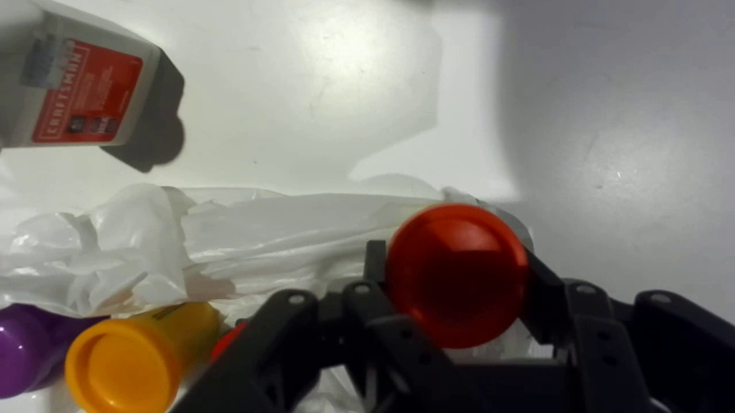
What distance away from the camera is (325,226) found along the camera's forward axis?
0.201 metres

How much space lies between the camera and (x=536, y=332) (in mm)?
140

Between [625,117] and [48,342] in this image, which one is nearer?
[625,117]

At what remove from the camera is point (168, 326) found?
0.193m

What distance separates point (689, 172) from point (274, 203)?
189 millimetres

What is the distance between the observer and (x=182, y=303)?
0.212 metres

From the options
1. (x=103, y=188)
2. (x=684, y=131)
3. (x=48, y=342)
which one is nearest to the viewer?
(x=684, y=131)

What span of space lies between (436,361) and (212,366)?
49 mm

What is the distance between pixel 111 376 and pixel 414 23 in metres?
0.210

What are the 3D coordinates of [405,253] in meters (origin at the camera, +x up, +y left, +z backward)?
(-0.016, -0.013, -0.154)

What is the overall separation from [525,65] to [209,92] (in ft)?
0.498

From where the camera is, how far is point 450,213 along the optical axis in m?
0.151

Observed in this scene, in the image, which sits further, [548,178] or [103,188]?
[103,188]

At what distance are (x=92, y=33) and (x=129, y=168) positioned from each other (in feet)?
0.254

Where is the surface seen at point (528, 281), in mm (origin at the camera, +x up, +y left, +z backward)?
(-25, -55, -145)

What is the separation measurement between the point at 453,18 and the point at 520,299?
0.124 meters

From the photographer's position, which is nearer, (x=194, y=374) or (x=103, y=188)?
(x=194, y=374)

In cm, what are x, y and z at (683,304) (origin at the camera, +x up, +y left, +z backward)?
(-2.6, -8.6, -11.6)

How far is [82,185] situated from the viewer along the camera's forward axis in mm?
233

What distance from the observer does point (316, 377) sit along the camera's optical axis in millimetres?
119

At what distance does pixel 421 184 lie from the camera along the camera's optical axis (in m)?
0.204

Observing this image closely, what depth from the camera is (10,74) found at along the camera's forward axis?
14.5 cm

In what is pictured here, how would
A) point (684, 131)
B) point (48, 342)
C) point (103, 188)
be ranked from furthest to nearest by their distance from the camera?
point (103, 188)
point (48, 342)
point (684, 131)
